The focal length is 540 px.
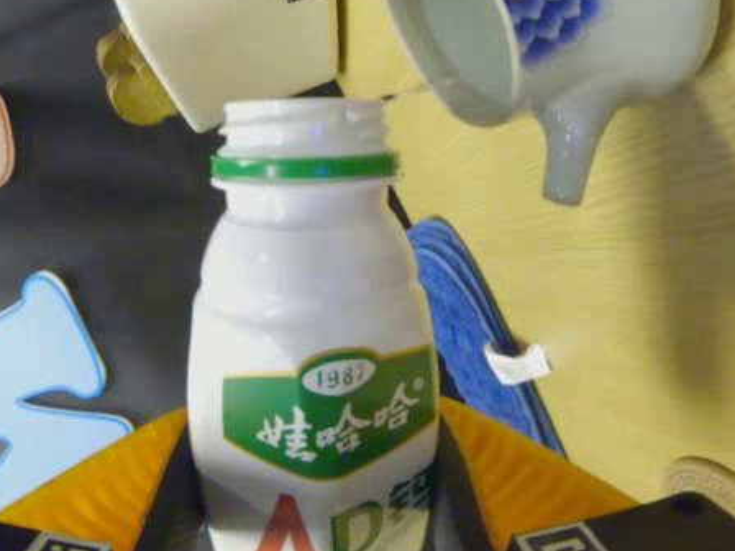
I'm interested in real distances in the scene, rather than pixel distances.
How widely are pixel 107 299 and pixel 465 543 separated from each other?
51.7 cm

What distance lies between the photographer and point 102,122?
51.0cm

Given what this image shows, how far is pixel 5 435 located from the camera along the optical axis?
49.5 cm

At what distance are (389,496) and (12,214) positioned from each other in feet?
1.913

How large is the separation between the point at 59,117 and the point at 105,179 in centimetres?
11.0

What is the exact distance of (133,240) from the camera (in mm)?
516

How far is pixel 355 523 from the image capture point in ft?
0.354

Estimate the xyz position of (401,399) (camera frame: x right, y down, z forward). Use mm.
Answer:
(7, 29, 105)

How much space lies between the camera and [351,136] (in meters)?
0.094

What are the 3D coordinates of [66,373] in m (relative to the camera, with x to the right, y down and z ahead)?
(-0.322, 0.136, 0.503)

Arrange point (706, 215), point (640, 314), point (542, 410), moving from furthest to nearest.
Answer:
point (542, 410) > point (640, 314) > point (706, 215)

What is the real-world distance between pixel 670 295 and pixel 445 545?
160 mm

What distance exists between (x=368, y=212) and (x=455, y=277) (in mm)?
331

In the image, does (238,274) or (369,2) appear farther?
(369,2)

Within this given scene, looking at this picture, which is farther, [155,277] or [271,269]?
[155,277]

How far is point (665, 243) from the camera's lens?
189 millimetres

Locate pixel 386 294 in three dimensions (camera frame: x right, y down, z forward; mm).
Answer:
(4, 4, 102)

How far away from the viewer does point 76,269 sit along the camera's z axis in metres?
0.510

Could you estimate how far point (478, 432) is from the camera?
0.129 m

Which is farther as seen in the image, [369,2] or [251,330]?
[369,2]

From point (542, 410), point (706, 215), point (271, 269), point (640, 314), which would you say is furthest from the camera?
point (542, 410)

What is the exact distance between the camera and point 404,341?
0.341 feet

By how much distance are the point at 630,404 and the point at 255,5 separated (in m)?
0.396
